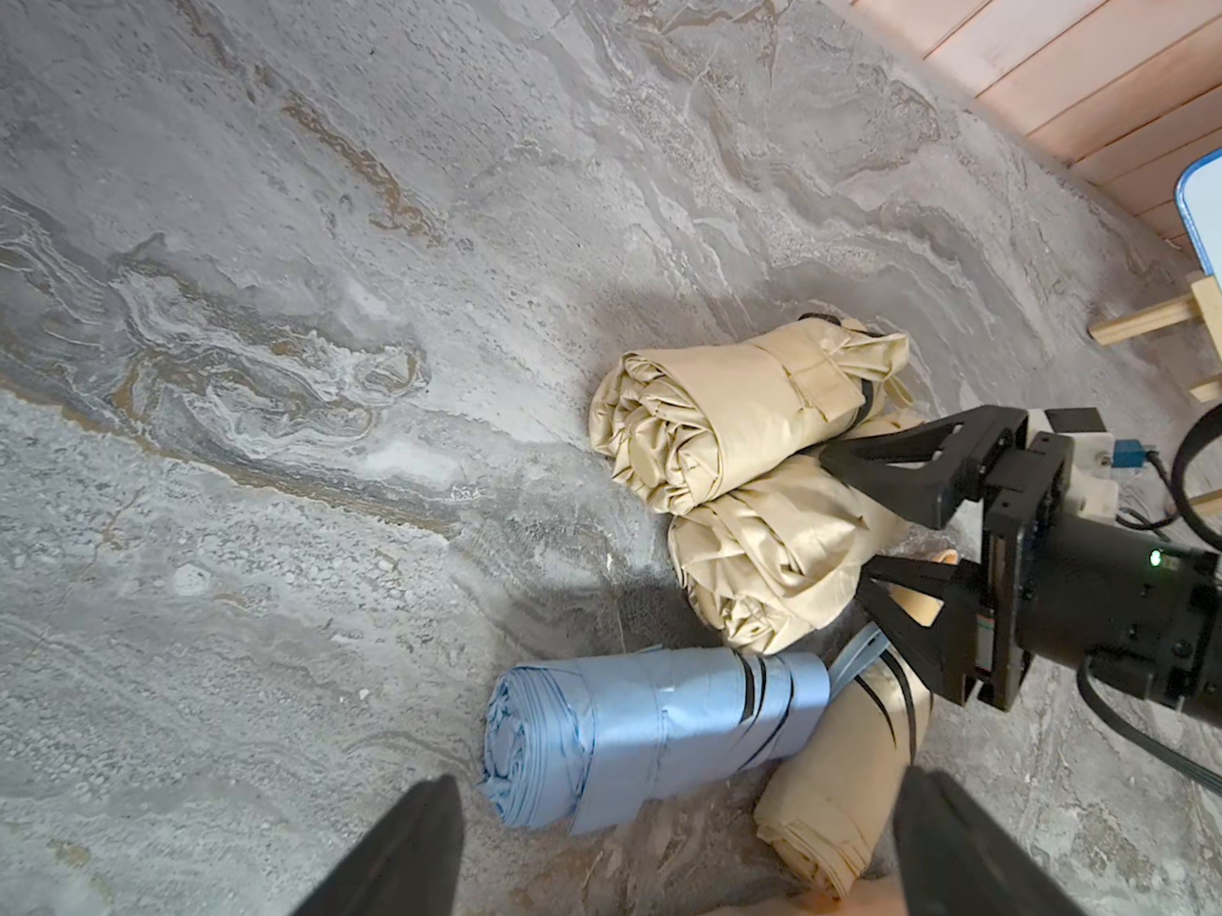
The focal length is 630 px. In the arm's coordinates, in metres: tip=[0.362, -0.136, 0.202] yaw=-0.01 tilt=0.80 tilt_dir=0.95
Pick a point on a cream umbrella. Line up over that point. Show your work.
Cream umbrella: pixel (770, 540)
Going straight down, the gripper lands at: (445, 644)
Gap right in the image ≈ 0.118 m
Gap up in the image ≈ 0.039 m
Image right, in the arm's axes = (cos(yaw), sin(yaw)) = (cos(-0.01), sin(-0.01)) = (1.000, -0.010)
Image up, in the arm's axes = (-sin(yaw), cos(yaw)) = (0.010, 1.000)
Move = gap right × image right + gap up × image up = 0.118 × (1.000, -0.010) + 0.039 × (0.010, 1.000) = (0.118, 0.038) m
Target = tip + move = (0.362, -0.136) + (0.118, 0.038) = (0.480, -0.098) m
Distance to move = √(0.118² + 0.038²) = 0.124 m
Lined up before the move (within 0.02 m)? 0.124 ≥ 0.02, so no
